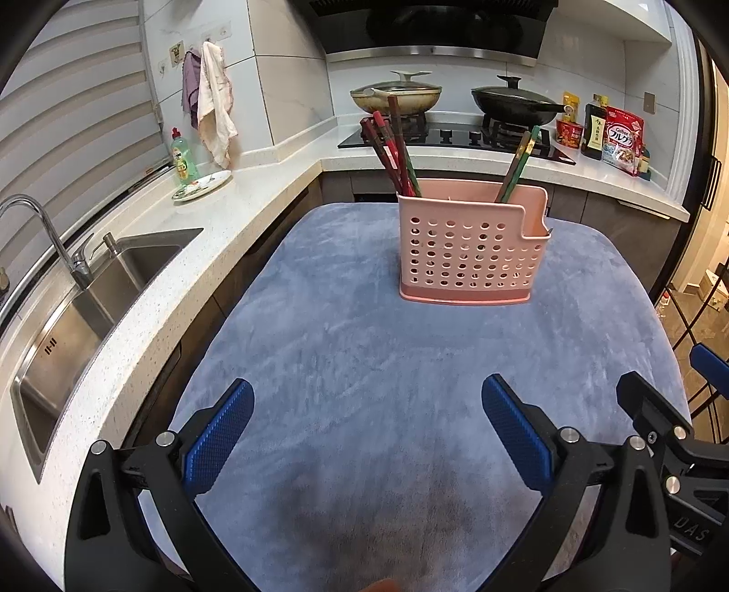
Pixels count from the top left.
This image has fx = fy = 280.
the depth at the surface at 302,370? Roughly is fine. Don't use digits.
Answer:
Twelve inches
Estimate the camera's range to the surface at 587,319. Roughly is fine. Don't use digits.
Answer:
Twelve inches
Is it more than 1 inch from the camera to the surface at 205,432? Return a boolean.
Answer:
True
How far away does the surface at 343,529 sit from the point where this was shot? Roughly is fine. Don't use digits.
Answer:
Seven inches
Can you tell how far the surface at 332,151 is from the camera? Roughly is fine. Don't use digits.
Answer:
Thirty inches
I'm trying to figure out how much farther back the surface at 556,136 is than the surface at 389,528. Any idea? Roughly is fine. Don't use digits.
Answer:
Twenty-six inches
